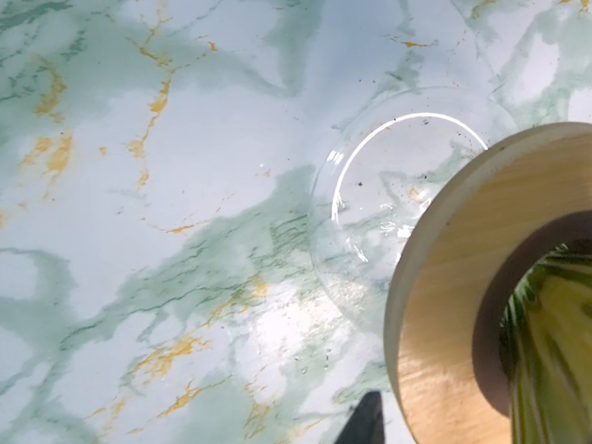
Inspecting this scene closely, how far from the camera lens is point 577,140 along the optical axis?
9.9cm

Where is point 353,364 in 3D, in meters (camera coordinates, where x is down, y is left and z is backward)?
(0.070, -0.032, -0.260)

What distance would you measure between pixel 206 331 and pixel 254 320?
2.0 cm

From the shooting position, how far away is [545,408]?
0.242ft

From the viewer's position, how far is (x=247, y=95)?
0.679 feet

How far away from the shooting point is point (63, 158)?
211 millimetres

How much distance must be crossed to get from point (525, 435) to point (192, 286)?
175mm

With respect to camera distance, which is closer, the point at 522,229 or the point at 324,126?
the point at 522,229

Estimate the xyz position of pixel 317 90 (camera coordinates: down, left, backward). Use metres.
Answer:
(-0.055, -0.010, -0.208)

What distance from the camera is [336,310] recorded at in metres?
0.248

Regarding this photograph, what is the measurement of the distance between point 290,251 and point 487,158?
140 mm

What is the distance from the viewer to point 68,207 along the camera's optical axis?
0.218m

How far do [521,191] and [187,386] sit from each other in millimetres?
193

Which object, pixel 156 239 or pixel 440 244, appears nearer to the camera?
pixel 440 244

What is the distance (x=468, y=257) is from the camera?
0.105m

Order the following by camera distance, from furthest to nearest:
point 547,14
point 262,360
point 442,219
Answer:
point 262,360, point 547,14, point 442,219

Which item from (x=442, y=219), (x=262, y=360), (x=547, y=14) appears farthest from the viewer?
(x=262, y=360)

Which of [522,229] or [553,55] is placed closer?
[522,229]

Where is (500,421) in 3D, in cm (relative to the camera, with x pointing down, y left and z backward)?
(5.2, -5.5, -12.3)

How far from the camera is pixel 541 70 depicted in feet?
0.697

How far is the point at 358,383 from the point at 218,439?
69mm

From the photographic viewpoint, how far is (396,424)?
277 mm
